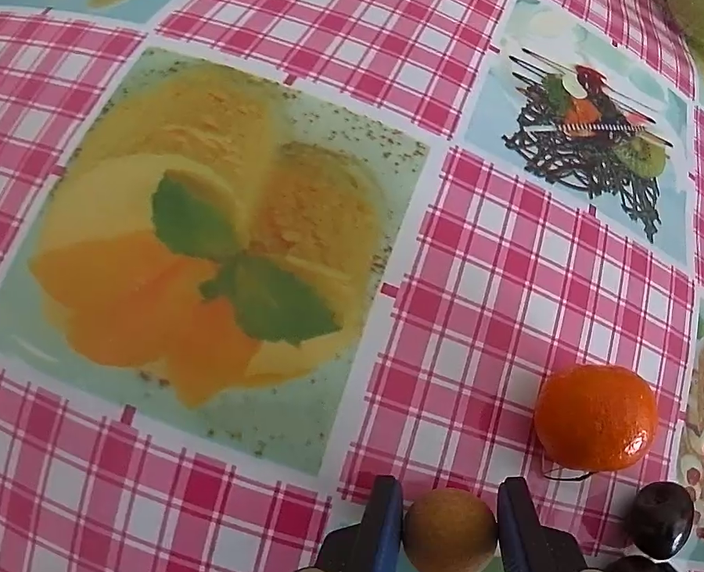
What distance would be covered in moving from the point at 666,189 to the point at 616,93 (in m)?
0.054

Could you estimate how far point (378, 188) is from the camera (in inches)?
5.97

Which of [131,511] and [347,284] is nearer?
[131,511]

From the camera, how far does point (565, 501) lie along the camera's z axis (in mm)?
132

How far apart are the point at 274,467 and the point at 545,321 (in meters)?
0.097

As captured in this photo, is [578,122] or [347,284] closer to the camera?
[347,284]

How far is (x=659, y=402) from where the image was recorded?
0.150 m

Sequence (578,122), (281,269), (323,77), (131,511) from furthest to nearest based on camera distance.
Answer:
(578,122), (323,77), (281,269), (131,511)

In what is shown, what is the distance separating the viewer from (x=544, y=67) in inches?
7.40

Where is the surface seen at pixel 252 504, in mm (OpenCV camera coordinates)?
(-28, 56, 116)

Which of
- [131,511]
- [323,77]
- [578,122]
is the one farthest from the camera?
[578,122]

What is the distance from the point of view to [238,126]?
0.149m

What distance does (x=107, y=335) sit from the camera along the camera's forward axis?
122mm

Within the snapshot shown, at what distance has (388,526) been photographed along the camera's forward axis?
93mm

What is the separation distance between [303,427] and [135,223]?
0.078 meters

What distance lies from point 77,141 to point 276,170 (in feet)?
0.233

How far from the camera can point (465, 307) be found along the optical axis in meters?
0.145

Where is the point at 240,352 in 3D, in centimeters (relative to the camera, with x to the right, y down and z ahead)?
(-3.1, 1.7, 12.8)

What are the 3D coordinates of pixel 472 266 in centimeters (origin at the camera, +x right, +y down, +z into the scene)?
(3.8, -0.6, 15.0)

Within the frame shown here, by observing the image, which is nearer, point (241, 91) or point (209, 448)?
point (209, 448)

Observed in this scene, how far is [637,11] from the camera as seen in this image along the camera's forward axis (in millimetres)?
234

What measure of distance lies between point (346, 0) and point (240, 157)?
89 mm

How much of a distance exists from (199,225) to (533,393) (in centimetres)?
11.5
